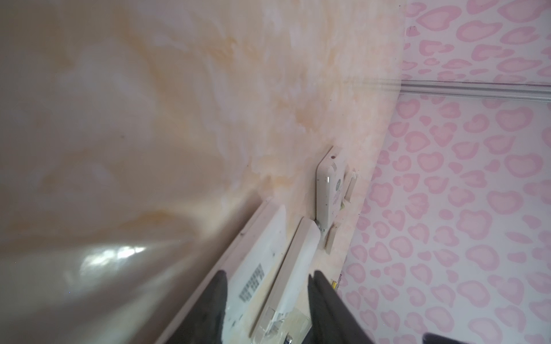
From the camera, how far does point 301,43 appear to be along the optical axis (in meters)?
0.129

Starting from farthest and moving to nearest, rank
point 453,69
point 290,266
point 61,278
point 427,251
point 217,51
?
1. point 427,251
2. point 453,69
3. point 290,266
4. point 217,51
5. point 61,278

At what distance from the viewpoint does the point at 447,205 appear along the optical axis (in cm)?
64.3

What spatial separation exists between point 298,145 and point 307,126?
1.9cm

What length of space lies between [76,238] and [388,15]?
1.323 ft

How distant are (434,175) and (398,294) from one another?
0.420 m

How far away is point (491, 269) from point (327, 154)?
764mm

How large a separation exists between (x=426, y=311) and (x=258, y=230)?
869mm

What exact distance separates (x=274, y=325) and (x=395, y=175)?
717mm

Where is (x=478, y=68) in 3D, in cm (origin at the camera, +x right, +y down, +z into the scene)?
(58.6, -27.1, 53.6)

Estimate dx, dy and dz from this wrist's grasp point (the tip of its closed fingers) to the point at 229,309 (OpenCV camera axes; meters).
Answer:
(-0.021, 0.022, 0.016)

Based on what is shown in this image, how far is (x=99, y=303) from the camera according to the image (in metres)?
0.071

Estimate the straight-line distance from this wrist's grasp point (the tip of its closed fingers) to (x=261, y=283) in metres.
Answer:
0.044

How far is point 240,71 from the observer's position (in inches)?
3.73

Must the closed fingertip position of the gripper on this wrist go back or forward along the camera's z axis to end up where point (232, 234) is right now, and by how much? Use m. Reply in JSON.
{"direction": "forward", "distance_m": 0.030}

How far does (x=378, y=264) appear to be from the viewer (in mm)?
740

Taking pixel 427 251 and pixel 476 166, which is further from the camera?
pixel 427 251

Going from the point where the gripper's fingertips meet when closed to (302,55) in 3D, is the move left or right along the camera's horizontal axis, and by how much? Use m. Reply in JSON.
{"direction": "right", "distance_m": 0.025}

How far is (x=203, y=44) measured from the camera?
0.077m

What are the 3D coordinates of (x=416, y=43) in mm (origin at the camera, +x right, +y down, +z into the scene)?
(395, -321, 511)

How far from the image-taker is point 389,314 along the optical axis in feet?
2.339

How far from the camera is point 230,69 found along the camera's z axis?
0.294 ft

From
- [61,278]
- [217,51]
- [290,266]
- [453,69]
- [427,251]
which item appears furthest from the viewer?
[427,251]

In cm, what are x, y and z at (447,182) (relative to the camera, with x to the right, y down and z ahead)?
(60.4, 3.2, 64.5)

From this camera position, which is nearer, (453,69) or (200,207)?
(200,207)

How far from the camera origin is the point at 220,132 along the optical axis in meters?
0.095

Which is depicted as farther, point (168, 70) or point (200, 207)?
point (200, 207)
